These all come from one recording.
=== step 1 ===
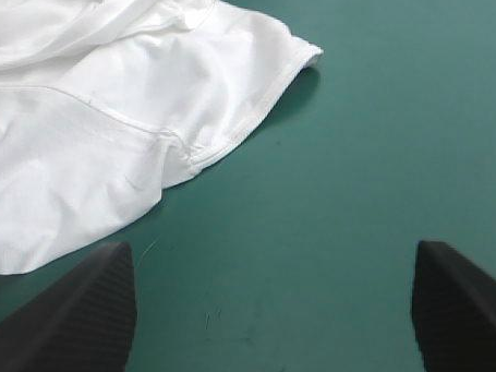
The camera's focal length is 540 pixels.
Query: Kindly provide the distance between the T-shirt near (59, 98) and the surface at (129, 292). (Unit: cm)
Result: 29.2
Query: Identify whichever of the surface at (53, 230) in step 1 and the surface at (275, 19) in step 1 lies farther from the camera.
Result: surface at (275, 19) in step 1
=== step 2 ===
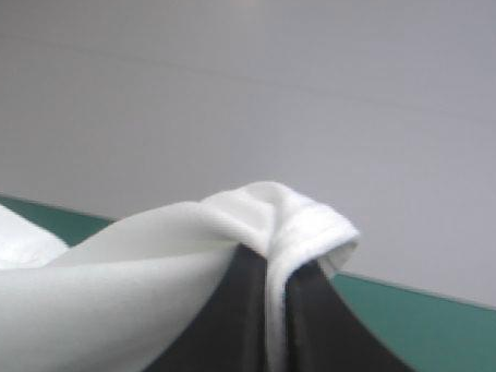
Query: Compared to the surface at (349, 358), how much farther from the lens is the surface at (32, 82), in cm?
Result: 220.1
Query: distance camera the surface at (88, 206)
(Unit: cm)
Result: 176.6
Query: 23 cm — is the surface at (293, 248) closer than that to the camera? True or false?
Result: True
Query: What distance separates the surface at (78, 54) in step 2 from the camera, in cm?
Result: 246.0
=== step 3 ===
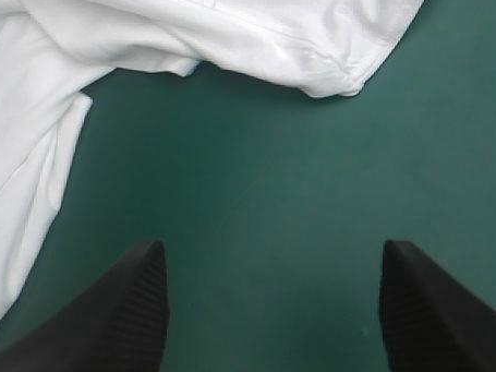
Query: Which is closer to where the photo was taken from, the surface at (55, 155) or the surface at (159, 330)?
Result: surface at (159, 330)
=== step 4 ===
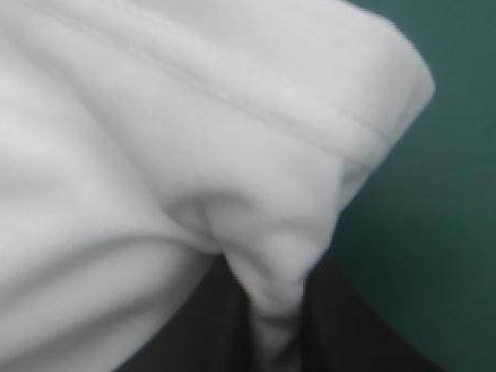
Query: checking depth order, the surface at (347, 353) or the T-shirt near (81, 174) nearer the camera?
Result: surface at (347, 353)
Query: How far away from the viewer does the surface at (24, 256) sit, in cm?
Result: 11.7
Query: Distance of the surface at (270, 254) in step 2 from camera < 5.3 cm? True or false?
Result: False
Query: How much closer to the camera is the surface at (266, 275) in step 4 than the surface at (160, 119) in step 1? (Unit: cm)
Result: 28.0
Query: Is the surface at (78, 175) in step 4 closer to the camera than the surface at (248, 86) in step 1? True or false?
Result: True
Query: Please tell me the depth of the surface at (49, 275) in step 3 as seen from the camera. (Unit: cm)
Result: 34.8
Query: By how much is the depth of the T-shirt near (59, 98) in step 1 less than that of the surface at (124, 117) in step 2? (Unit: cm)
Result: 174.8
